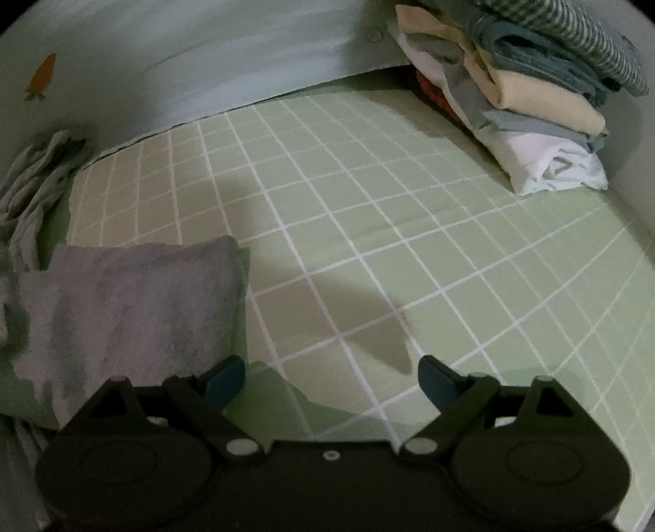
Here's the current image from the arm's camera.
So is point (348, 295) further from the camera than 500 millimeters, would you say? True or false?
False.

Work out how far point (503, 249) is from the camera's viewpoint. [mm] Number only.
221

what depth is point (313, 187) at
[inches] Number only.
9.7

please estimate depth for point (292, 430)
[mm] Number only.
140

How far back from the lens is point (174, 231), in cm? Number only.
21.3

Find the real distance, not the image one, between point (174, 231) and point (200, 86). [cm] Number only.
21.3

